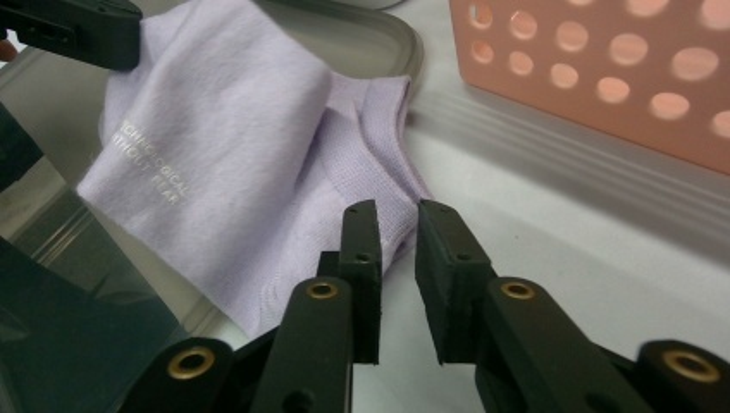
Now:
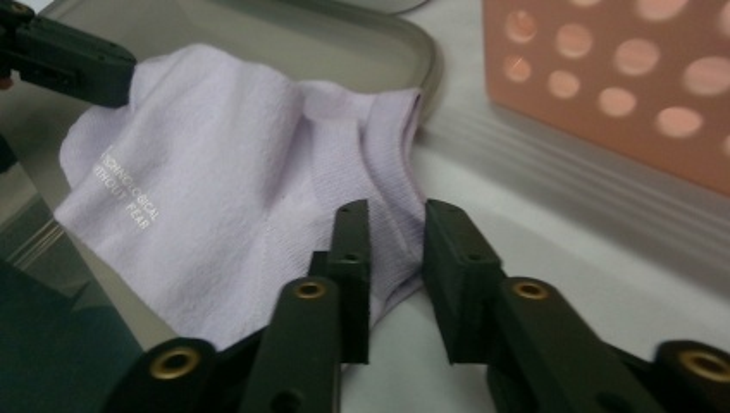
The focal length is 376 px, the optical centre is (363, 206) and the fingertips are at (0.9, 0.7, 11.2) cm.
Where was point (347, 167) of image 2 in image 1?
[350, 144]
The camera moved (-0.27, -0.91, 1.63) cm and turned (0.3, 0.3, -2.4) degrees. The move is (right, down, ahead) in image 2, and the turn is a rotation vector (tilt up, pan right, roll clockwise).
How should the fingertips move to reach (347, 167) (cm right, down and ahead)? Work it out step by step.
Same point in image 1: (350, 144)
Lens distortion: small
Corrected for the turn = (350, 144) rotated by (-0.3, -0.3, 2.4) degrees = (351, 145)
Shift in y = 145 - 167 = -22 px
Pixels from centre = 145 - 206 = -61 px
Depth = (focal length * move down - pixels from centre * move ahead) / shift = (376 * (-0.91) - (-61) * 1.63) / (-22) = (-342.16 - (-99.43)) / (-22) = -242.73 / (-22) = 11.0 cm
Right of the camera = (x - centre x) * depth / focal length = (347 - 363) * 11.0 / 376 = -0.5 cm
Down from the camera = (y - centre y) * depth / focal length = (167 - 206) * 11.0 / 376 = -1.1 cm
From the fingertips = (right, down, depth) - fingertips = (-0.5, -1.1, 11.0) - (0.9, 0.7, 11.2) = (-1.4, -1.8, -0.2) cm
Between the fingers? maybe
